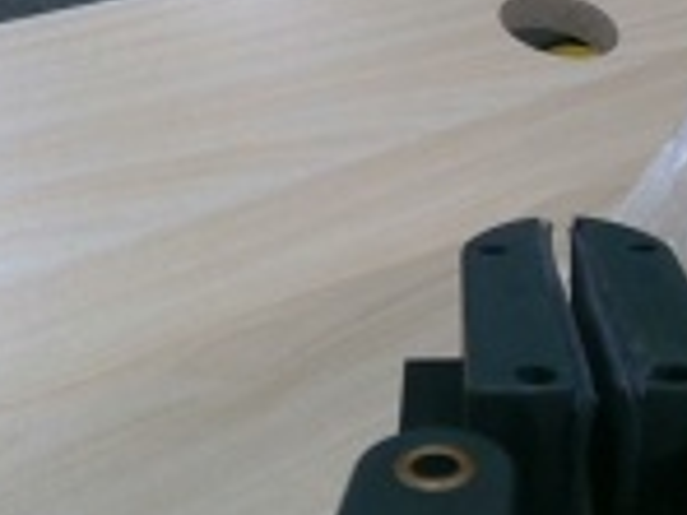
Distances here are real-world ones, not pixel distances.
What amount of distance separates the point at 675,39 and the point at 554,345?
35.4 centimetres

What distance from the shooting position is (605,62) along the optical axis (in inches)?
15.17

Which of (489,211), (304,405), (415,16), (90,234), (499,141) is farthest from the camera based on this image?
(415,16)

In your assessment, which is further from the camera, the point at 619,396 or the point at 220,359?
the point at 220,359

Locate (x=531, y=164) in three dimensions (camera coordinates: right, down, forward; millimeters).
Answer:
(64, -31, 335)

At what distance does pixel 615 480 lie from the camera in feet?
0.26

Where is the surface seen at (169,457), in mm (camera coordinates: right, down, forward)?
(-40, 47, 244)

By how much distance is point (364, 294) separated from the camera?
286 millimetres

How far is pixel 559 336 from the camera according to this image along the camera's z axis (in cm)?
8.4

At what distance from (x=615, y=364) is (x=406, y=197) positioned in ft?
0.78

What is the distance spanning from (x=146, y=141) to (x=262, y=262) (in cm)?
6.4

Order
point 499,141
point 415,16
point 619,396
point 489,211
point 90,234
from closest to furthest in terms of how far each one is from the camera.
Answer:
point 619,396 < point 90,234 < point 489,211 < point 499,141 < point 415,16

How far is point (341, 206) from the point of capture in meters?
0.31

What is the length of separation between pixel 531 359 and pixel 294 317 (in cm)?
19.9

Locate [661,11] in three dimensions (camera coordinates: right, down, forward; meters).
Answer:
(0.137, -0.106, 0.418)

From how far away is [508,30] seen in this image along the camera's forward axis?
1.369 ft

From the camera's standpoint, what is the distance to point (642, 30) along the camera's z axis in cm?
40.6

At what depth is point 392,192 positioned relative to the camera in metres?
0.32

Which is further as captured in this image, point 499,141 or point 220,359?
point 499,141

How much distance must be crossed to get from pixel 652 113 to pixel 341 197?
12.8 centimetres

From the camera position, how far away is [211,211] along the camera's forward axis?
30.6cm

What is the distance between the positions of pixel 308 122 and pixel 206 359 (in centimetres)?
10.6

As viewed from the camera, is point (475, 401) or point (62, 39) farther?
point (62, 39)
